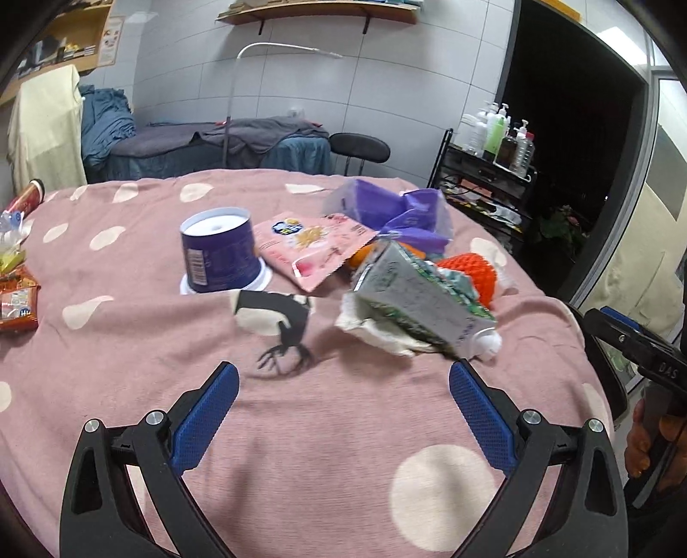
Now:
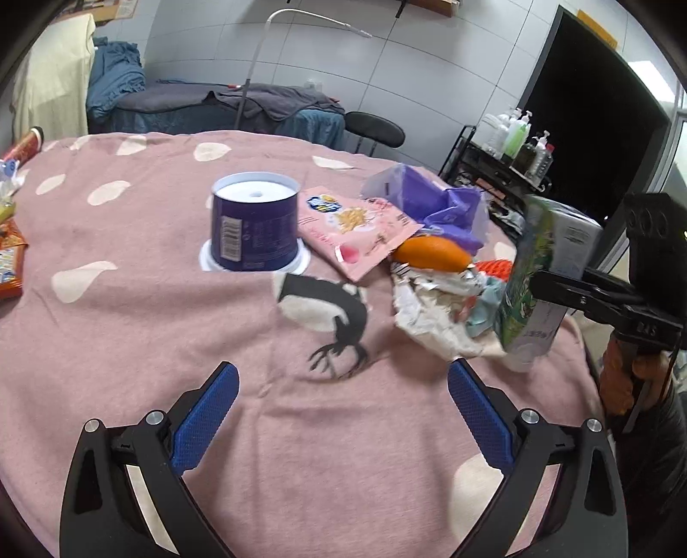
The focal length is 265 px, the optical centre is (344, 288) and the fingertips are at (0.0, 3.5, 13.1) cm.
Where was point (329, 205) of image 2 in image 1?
[292, 228]
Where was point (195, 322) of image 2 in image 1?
[170, 336]
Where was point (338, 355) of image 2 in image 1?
[283, 355]
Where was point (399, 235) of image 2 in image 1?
[354, 244]
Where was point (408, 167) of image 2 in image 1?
[361, 180]
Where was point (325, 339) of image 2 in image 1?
[272, 342]
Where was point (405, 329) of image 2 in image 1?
[341, 328]
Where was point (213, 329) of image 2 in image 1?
[183, 340]
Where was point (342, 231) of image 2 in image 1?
[298, 249]
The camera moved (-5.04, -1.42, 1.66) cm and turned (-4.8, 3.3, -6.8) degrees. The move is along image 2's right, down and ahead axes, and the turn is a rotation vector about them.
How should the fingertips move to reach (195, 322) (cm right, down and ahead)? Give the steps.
Same point in image 1: (170, 336)
Lens distortion: too large to triangulate
Estimated depth: about 14.0 cm
Right of the camera: about -9.0 cm
Down from the camera: about 2.1 cm
From the fingertips = (right, down, depth) - fingertips = (-9.0, 2.1, 14.0) - (0.0, 3.5, 13.1) = (-9.0, -1.4, 0.9) cm
Between the fingers? no
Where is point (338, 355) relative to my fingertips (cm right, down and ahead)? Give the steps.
Same point in image 1: (283, 355)
Lens distortion: small
With the camera's turn undone = (283, 355) rotated by (4.8, -3.3, 6.8) degrees = (262, 324)
Disparity in x = 262 - 338 = -76 px
Pixels from centre = 262 - 344 = -82 px
Depth = (focal length * move right - pixels from centre * move ahead) / disparity = (265 * (-5.04) - (-82) * 1.66) / (-76) = (-1335.6 - (-136.12)) / (-76) = -1199.48 / (-76) = 15.8 cm
Right of the camera = (x - centre x) * depth / focal length = (338 - 344) * 15.8 / 265 = -0.4 cm
Down from the camera = (y - centre y) * depth / focal length = (355 - 288) * 15.8 / 265 = 4.0 cm
From the fingertips = (right, down, depth) - fingertips = (-0.4, 4.0, 15.8) - (0.0, 3.5, 13.1) = (-0.4, 0.5, 2.7) cm
Between the fingers? no
